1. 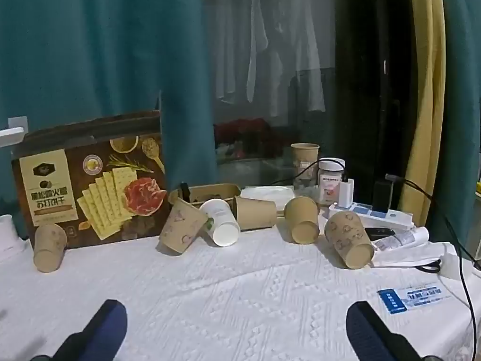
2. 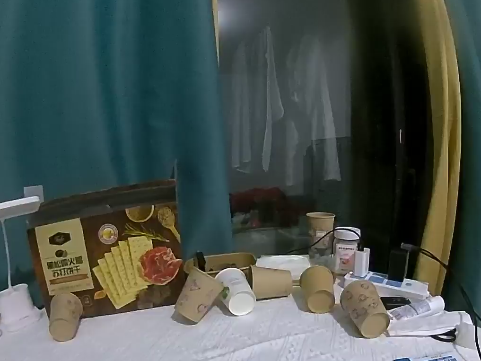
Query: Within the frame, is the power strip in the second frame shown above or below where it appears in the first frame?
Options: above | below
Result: below
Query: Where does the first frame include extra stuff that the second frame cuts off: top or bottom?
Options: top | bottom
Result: bottom
